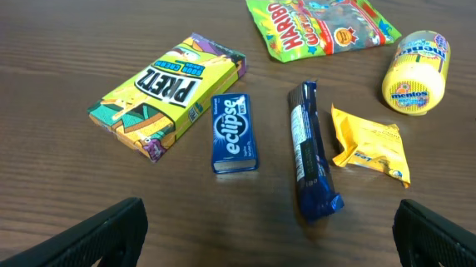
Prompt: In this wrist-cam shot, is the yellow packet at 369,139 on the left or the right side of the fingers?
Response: right

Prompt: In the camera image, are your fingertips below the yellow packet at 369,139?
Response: yes

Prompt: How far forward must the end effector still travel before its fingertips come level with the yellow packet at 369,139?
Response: 12.2 centimeters

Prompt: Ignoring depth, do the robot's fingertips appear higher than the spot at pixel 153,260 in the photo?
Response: yes

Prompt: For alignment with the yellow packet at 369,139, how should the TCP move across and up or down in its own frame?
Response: 8.4 centimeters right, 4.2 centimeters down

